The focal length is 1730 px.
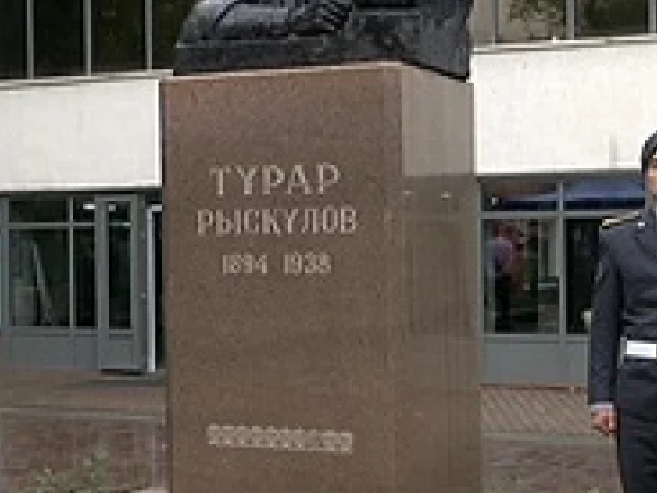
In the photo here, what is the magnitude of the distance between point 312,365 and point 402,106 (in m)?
1.09

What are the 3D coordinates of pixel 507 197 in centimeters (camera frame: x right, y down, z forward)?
(215, -60, 2133)

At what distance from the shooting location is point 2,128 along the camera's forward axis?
2412 centimetres

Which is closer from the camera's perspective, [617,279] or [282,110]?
[617,279]

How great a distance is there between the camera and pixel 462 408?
292 inches

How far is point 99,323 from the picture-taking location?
23.7m

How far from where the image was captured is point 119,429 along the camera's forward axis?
16.4 m

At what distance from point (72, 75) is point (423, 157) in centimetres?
1723

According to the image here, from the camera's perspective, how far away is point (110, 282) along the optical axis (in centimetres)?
2367

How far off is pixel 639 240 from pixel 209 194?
1991 millimetres

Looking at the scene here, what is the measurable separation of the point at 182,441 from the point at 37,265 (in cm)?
1748

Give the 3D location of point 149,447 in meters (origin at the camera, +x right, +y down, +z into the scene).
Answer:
(-1.54, 1.74, 14.89)

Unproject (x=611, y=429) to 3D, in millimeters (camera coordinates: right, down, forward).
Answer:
(937, 610, 5897)

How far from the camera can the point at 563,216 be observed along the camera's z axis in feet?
68.7

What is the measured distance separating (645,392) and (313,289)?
1608 millimetres

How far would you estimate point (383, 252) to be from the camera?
683cm

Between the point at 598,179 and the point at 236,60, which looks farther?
the point at 598,179

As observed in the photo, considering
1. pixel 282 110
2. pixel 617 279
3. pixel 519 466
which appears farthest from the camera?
pixel 519 466

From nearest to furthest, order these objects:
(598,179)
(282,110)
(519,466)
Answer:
(282,110)
(519,466)
(598,179)

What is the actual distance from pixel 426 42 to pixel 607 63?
1369 centimetres

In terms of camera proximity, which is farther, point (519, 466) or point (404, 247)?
point (519, 466)

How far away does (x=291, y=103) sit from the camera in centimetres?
702

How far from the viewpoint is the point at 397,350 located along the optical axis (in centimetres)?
681
